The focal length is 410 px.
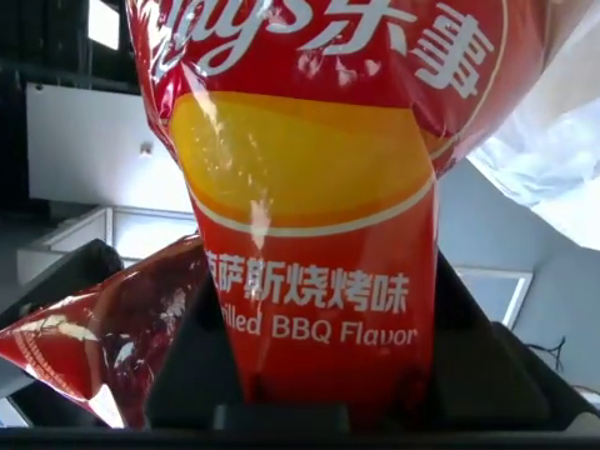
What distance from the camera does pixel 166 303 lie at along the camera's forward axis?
111mm

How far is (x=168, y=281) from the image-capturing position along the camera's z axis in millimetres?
113

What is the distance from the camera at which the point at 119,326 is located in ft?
0.349

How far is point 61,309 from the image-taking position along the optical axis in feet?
0.363

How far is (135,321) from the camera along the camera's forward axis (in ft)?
0.354

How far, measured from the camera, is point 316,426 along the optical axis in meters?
0.061

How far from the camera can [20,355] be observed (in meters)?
0.106

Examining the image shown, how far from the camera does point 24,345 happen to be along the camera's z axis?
0.106 m

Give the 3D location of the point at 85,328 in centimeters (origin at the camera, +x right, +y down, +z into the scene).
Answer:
(-5.6, 2.7, 10.5)

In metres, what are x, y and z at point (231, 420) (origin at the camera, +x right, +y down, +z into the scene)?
(-0.010, 0.030, 0.062)

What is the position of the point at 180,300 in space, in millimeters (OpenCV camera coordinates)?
(-33, 21, 111)

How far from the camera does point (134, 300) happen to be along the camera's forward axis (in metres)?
0.110
